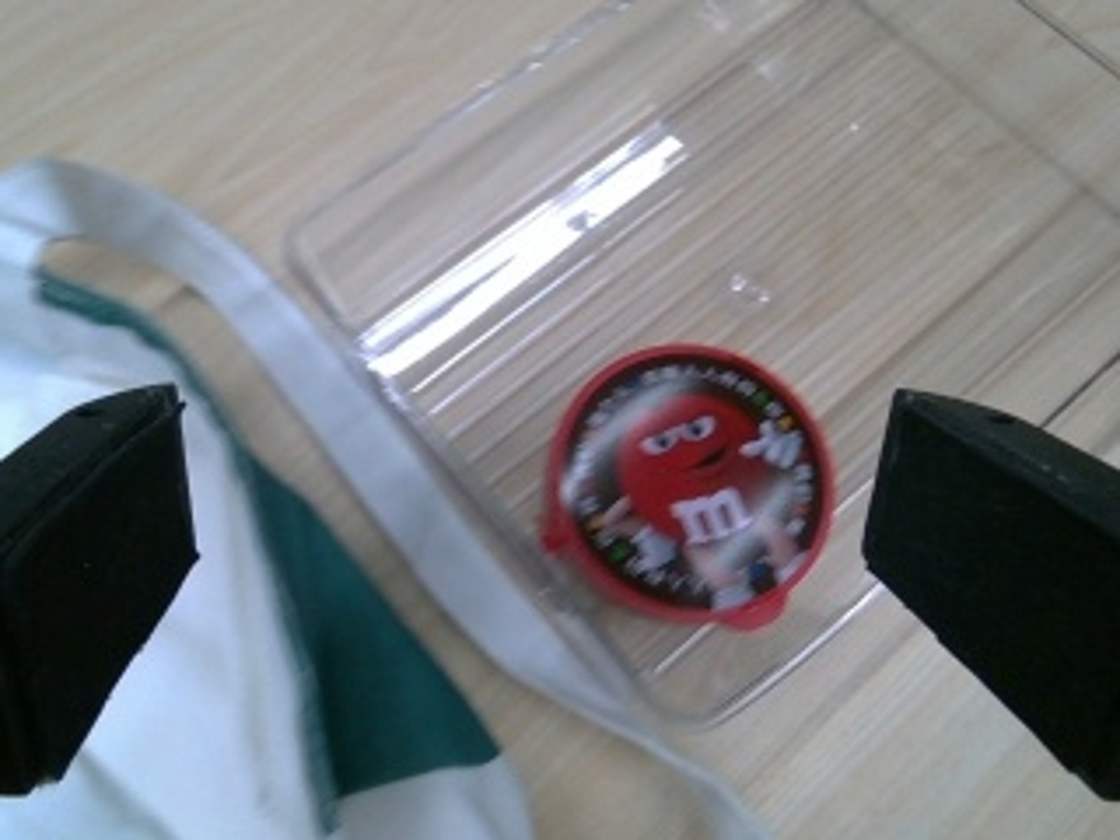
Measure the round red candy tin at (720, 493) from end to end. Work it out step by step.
True span ≈ 6.4 cm
Opposite edges: (559, 440), (828, 529)
Span in the image = √((828 − 559)² + (529 − 440)²) = 283 px
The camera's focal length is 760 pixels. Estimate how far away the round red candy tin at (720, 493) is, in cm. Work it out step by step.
Distance from the camera = focal length × true span ÷ span in the image = 760 × 6.4 ÷ 283 = 17.2 cm
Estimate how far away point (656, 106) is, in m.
0.297
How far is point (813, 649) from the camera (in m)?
0.237
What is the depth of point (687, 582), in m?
0.169
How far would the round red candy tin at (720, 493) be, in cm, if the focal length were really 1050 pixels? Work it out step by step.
Distance from the camera = focal length × true span ÷ span in the image = 1050 × 6.4 ÷ 283 = 23.7 cm
